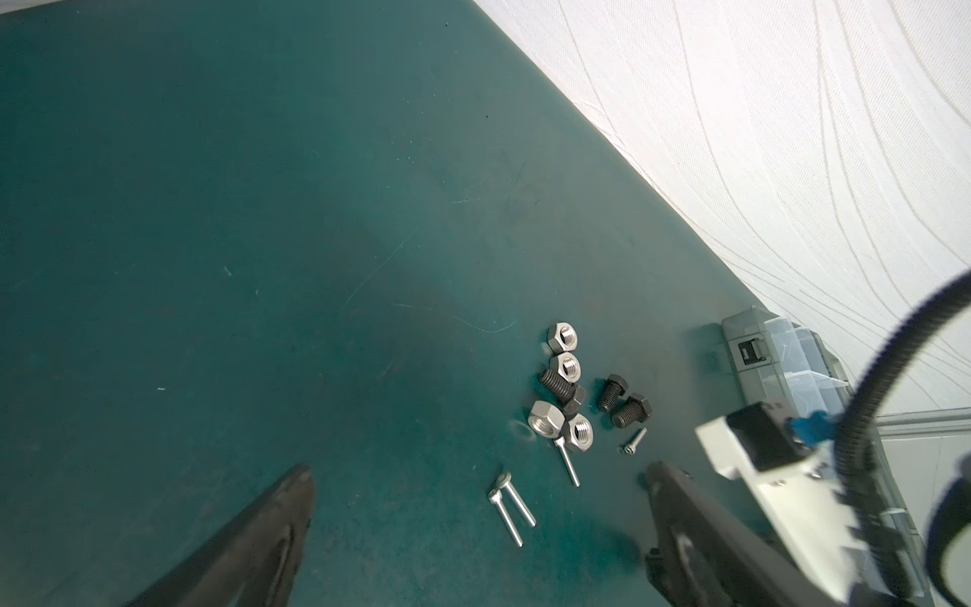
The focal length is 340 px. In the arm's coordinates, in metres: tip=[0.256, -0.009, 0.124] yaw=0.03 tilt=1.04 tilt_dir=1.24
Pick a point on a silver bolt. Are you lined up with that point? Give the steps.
Silver bolt: pixel (493, 494)
Spot straight below the gripper: (363, 487)
Error right in the image ≈ 0.083 m
Error up in the image ≈ -0.005 m
Image right, in the arm's axes = (cos(yaw), sin(yaw)) = (cos(0.03), sin(0.03)) = (1.000, 0.030)
Image up, in the arm's axes = (-sin(yaw), cos(yaw)) = (-0.030, 1.000)
Move = error right · image right + error up · image up = 0.083 · (1.000, 0.030) + (-0.005) · (-0.030, 1.000) = (0.083, -0.003) m
Target = tip + move = (0.256, -0.009) + (0.083, -0.003) = (0.339, -0.012) m
Distance to move = √(0.083² + (-0.003)²) = 0.083 m
Lined up (within 0.02 m)? 0.083 ≥ 0.02, so no
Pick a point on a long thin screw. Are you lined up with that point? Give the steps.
Long thin screw: pixel (561, 441)
Spot straight below the gripper: (363, 487)
Error right in the image ≈ 0.143 m
Error up in the image ≈ 0.027 m
Image right, in the arm's axes = (cos(yaw), sin(yaw)) = (cos(0.03), sin(0.03)) = (1.000, 0.030)
Image up, in the arm's axes = (-sin(yaw), cos(yaw)) = (-0.030, 1.000)
Move = error right · image right + error up · image up = 0.143 · (1.000, 0.030) + 0.027 · (-0.030, 1.000) = (0.142, 0.031) m
Target = tip + move = (0.256, -0.009) + (0.142, 0.031) = (0.398, 0.022) m
Distance to move = √(0.142² + 0.031²) = 0.145 m
Lined up (within 0.02 m)? 0.145 ≥ 0.02, so no
